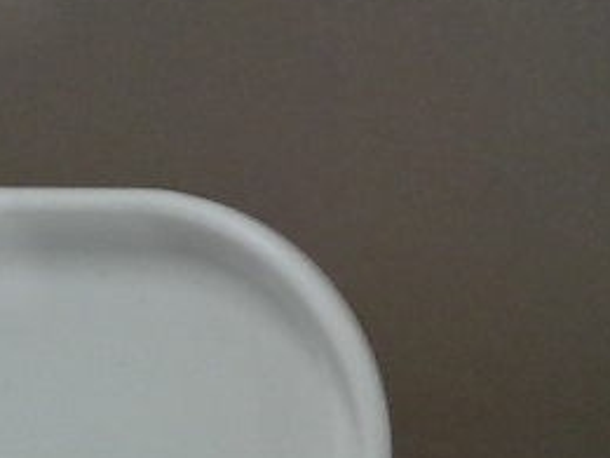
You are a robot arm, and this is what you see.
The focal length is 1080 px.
- the spot at pixel (x=371, y=128) observed depth: 197 mm
- depth to the spot at pixel (x=346, y=337): 160 mm
- the spot at pixel (x=507, y=388) distance to camera: 194 mm
- the spot at pixel (x=12, y=109) camera distance: 218 mm
- the spot at pixel (x=510, y=24) distance from lens: 188 mm
- est. distance the spot at pixel (x=346, y=337) to the spot at pixel (x=510, y=24): 66 mm
- viewer distance to the spot at pixel (x=381, y=85): 196 mm
